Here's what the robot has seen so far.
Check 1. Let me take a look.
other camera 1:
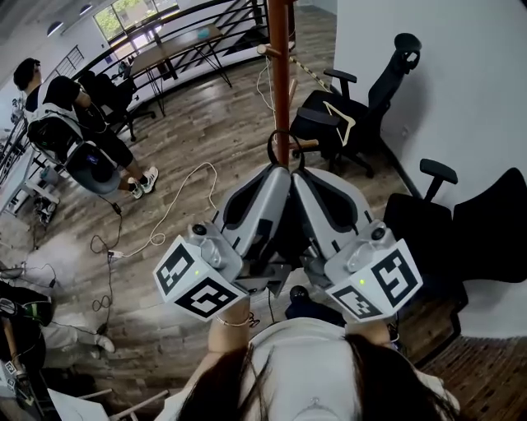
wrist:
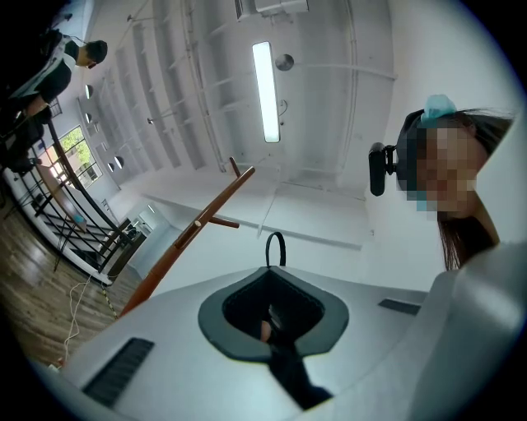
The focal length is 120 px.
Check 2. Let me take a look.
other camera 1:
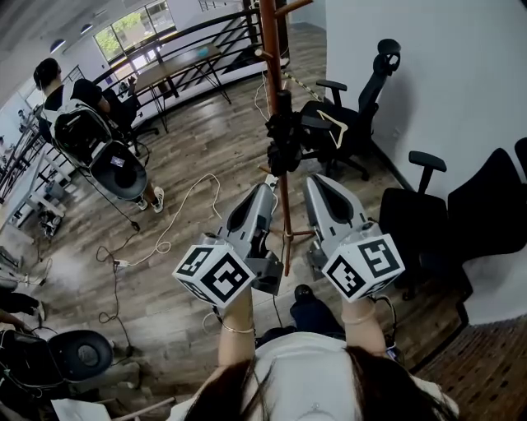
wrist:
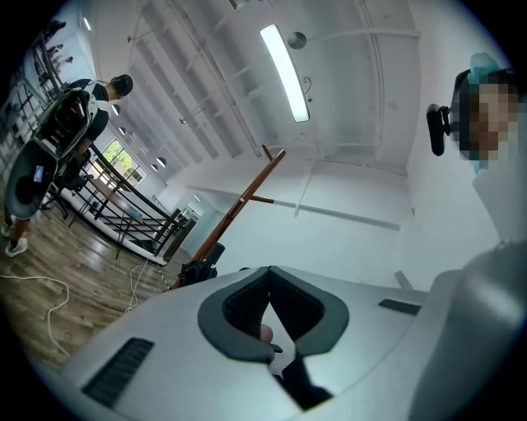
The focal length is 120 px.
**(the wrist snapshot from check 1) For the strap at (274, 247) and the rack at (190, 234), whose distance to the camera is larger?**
the strap

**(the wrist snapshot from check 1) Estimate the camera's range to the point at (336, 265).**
About 1183 millimetres.

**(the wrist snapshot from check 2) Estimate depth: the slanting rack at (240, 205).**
Around 378 millimetres.

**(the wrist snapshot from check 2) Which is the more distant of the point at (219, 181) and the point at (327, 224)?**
The point at (219, 181), it's more distant.

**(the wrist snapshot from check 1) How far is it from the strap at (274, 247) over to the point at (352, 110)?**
Estimated: 1953 millimetres.

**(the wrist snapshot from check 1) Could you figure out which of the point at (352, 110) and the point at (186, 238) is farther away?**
The point at (352, 110) is further away.

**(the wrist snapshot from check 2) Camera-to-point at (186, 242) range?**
I'd estimate 4377 millimetres.

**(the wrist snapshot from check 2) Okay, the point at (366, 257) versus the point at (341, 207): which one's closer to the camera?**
The point at (366, 257), by the look of it.

